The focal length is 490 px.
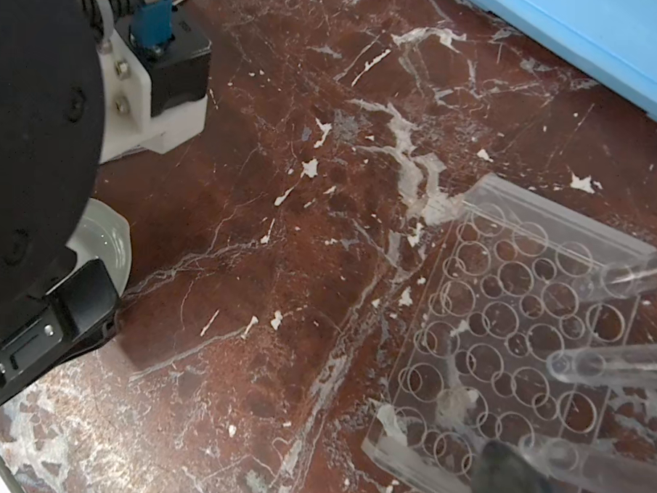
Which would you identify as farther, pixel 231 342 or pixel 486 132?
pixel 486 132

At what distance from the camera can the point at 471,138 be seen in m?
0.293

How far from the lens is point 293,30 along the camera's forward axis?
299 millimetres

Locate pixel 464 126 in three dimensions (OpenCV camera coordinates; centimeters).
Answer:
(7.4, -6.5, 29.4)

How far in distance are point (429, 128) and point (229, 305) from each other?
5.77 inches

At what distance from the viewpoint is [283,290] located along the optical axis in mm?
269

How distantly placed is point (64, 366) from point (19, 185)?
207 millimetres

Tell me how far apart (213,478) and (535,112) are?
25.1 cm

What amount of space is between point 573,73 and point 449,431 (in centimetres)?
19.8

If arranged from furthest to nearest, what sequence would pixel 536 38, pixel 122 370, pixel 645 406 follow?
pixel 536 38 > pixel 645 406 > pixel 122 370

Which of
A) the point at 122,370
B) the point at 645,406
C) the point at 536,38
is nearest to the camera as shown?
the point at 122,370

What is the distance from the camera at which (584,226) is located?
0.283m

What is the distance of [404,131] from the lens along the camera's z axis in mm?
291

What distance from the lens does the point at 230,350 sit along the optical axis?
261mm

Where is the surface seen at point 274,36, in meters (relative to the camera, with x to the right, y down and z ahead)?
(-0.035, -0.124, 0.297)

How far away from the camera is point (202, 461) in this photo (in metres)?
0.250

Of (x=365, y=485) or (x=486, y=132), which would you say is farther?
(x=486, y=132)

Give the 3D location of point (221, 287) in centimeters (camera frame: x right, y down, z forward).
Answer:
(-6.0, 2.1, 26.6)

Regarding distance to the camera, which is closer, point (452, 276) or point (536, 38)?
point (452, 276)

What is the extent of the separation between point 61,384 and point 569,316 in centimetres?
26.1

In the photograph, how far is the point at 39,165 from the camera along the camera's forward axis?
0.266 feet

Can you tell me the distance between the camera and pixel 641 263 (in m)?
0.286

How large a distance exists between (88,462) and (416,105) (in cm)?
25.4
